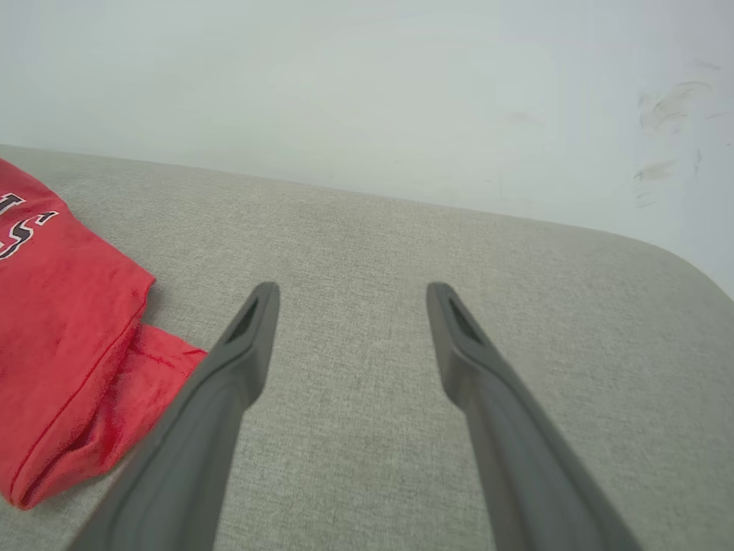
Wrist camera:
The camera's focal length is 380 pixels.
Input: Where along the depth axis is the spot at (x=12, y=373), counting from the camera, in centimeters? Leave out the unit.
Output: 16.5
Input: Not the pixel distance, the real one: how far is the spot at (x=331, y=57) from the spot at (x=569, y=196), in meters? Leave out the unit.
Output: 0.420
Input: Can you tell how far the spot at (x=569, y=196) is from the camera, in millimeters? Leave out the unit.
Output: 592
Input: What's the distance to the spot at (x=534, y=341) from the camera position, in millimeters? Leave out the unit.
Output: 258
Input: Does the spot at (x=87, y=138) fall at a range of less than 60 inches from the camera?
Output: Yes
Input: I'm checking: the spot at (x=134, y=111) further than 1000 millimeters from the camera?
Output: No
